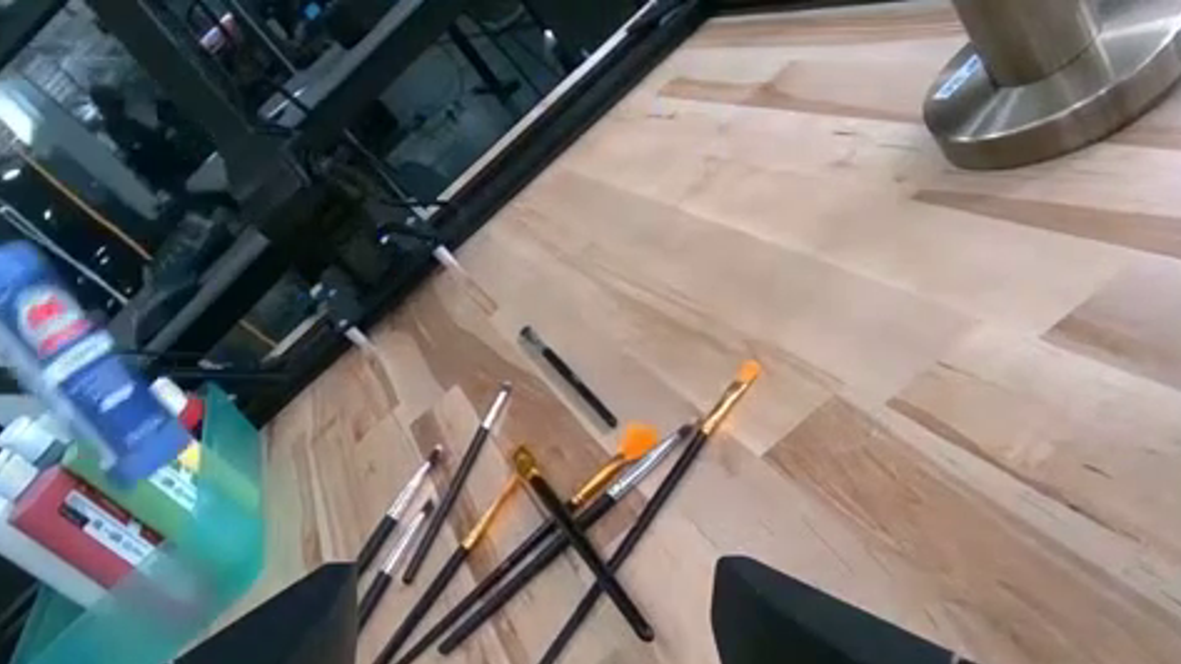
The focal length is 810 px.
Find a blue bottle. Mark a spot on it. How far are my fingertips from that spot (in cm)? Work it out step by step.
Where the fingertips would meet: at (552, 586), depth ≈ 10.9 cm
Blue bottle: at (11, 295), depth ≈ 41.8 cm
Ahead = object depth - fingertip depth = 41.8 - 10.9 = 30.9 cm
Right of the fingertips ≈ -25.2 cm
Down from the fingertips ≈ -9.8 cm
Straight-line distance = sqrt(ahead^2 + right^2 + down^2) = sqrt(30.9^2 + (-25.2)^2 + (-9.8)^2) = 41.1 cm
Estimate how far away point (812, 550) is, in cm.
27.5
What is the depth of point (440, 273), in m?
0.717
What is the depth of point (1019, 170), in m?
0.330
